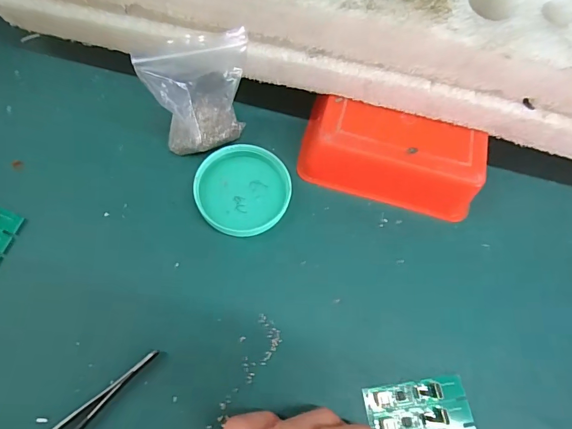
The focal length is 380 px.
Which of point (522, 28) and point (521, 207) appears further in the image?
point (521, 207)

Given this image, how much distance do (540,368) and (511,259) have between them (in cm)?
7.2

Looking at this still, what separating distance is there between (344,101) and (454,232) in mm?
124

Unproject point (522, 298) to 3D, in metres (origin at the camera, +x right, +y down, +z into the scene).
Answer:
(0.164, 0.058, 0.270)

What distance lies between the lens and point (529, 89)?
0.766ft

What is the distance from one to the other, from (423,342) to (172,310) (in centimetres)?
16.3

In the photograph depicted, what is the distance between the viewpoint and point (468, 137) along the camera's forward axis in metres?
0.264

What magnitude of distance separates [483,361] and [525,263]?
0.079 meters

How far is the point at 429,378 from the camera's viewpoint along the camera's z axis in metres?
0.237

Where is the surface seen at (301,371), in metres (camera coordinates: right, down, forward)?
(0.009, 0.097, 0.234)

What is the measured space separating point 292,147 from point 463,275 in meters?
0.155

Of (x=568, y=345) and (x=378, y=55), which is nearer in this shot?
(x=378, y=55)

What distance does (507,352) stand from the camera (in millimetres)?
253

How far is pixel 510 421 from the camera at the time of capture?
235 millimetres

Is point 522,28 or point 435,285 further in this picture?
point 435,285

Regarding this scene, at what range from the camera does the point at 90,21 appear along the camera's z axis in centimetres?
25.5

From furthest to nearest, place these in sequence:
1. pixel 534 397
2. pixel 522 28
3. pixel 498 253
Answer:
pixel 498 253
pixel 534 397
pixel 522 28

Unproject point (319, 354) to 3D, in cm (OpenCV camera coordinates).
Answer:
(2.1, 8.8, 23.9)

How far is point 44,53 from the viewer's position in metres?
0.308

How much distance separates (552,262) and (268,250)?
0.205 m

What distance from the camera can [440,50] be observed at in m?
0.219

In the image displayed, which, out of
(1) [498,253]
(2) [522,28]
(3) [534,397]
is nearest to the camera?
(2) [522,28]

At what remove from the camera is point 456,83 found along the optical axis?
0.239m
